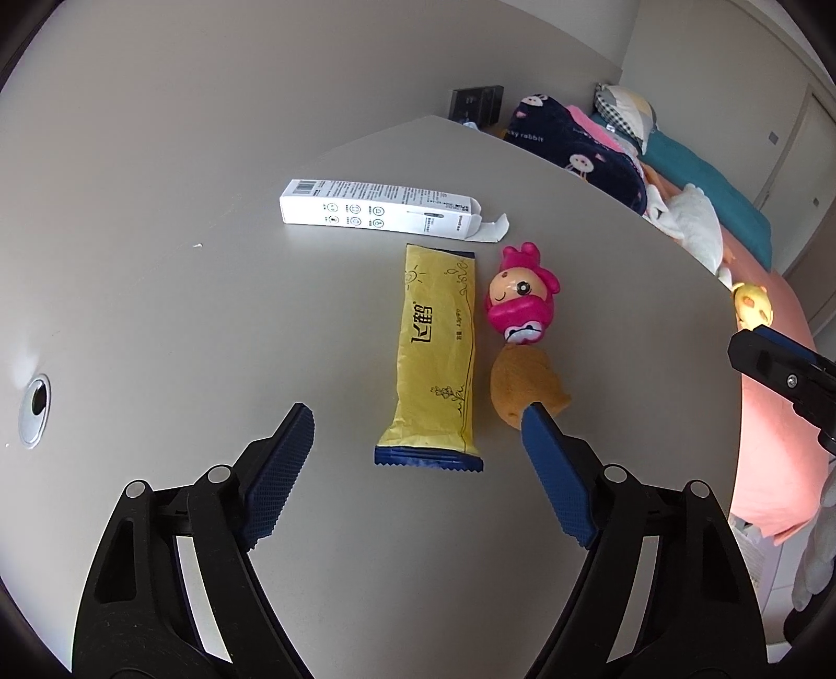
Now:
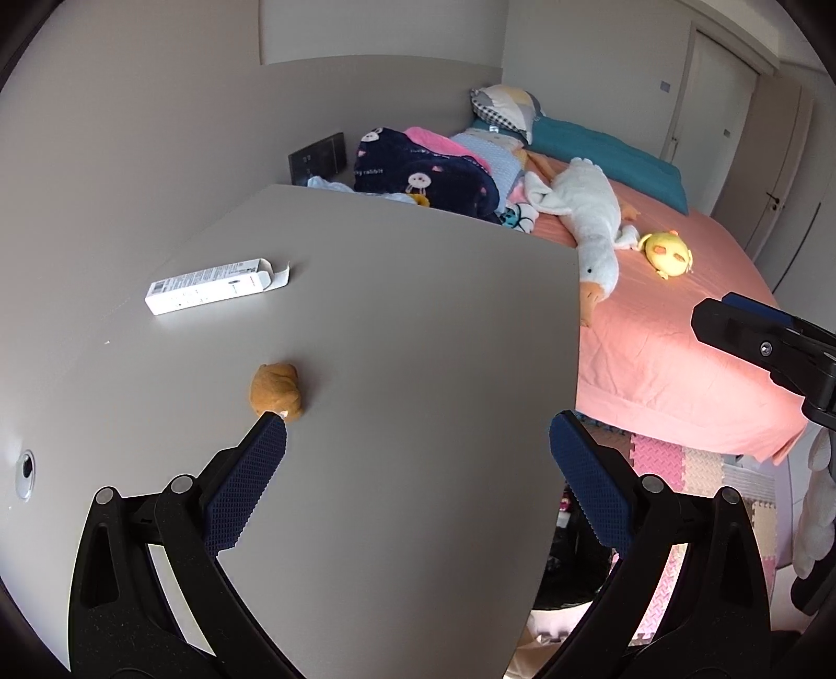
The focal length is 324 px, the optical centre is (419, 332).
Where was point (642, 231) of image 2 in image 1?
[734, 277]
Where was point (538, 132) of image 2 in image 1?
[652, 146]
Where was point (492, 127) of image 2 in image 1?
[610, 126]
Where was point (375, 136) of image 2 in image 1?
[538, 102]
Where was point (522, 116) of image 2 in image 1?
[641, 124]
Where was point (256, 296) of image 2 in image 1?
[451, 243]
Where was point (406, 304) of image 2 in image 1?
[628, 305]
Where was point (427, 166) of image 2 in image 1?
[590, 151]
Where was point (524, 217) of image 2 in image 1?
hidden
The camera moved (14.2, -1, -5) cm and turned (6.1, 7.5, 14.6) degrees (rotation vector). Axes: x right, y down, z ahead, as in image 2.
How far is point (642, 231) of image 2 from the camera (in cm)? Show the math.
Same point in image 1: (734, 277)
Lens distortion: too large to triangulate
Depth: about 102.9 cm
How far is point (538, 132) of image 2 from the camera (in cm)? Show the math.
Same point in image 1: (652, 146)
Lens distortion: too large to triangulate
Depth: about 146.9 cm
